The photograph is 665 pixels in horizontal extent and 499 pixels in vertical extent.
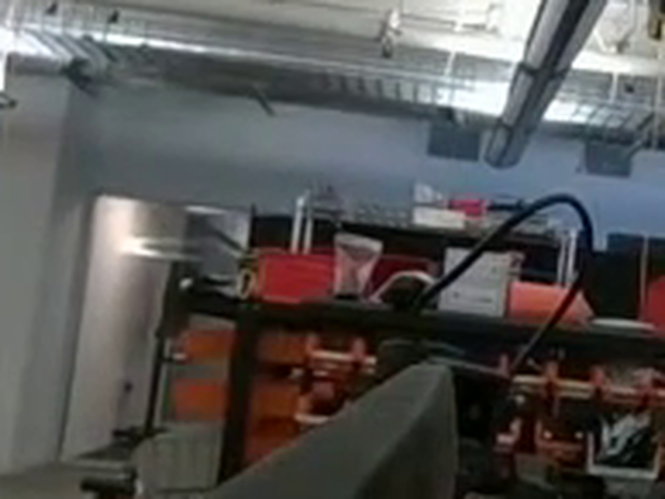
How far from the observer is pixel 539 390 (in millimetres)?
2214

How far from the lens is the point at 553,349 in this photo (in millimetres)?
2198

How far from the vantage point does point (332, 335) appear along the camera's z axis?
241.6 centimetres

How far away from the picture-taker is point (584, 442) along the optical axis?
86.16 inches

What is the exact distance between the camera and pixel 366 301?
236.1cm

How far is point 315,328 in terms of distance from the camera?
241.5 centimetres

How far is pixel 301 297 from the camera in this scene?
8.204 feet

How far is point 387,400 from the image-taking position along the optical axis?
0.317 feet

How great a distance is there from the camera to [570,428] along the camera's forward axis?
2.211 m
